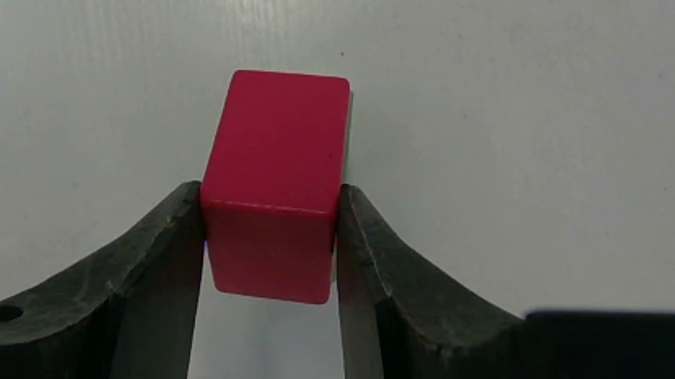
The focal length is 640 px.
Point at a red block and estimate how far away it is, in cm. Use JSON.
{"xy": [270, 187], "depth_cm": 13.7}
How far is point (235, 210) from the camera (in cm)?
13.6
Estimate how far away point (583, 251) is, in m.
0.268
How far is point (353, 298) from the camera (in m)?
0.103
